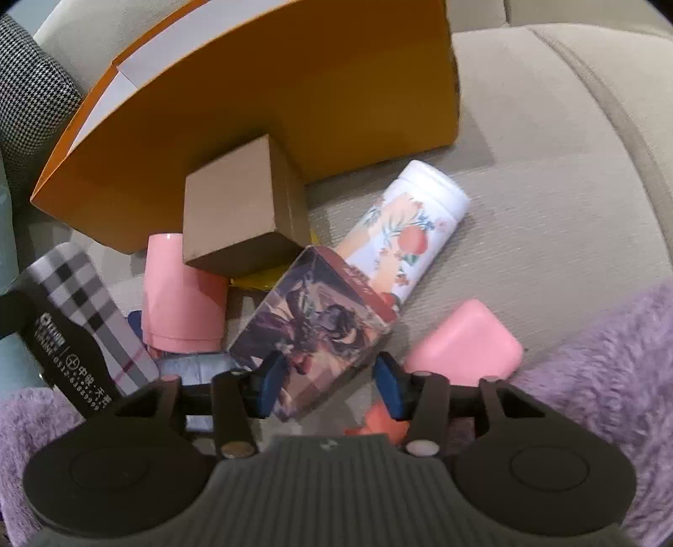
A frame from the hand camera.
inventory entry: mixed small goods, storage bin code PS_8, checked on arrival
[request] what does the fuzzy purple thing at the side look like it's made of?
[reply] it looks like it's made of soft, fluffy fabric.
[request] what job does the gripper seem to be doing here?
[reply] picking up small items
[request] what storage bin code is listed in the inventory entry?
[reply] the storage bin code listed is PS_8.
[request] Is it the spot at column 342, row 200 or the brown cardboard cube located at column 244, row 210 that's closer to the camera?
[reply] brown cardboard cube located at column 244, row 210
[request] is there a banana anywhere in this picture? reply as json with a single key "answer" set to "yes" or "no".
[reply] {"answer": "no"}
